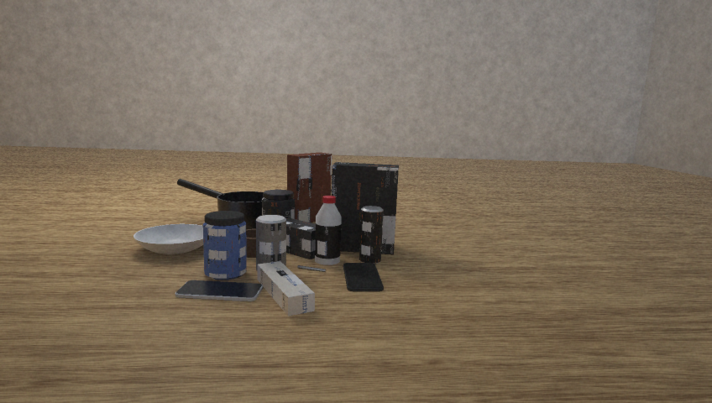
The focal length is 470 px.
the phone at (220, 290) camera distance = 0.9 meters.
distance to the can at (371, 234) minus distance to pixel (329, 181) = -0.4 meters.
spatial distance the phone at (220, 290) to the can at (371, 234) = 0.4 meters.
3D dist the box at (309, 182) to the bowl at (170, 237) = 0.4 meters.
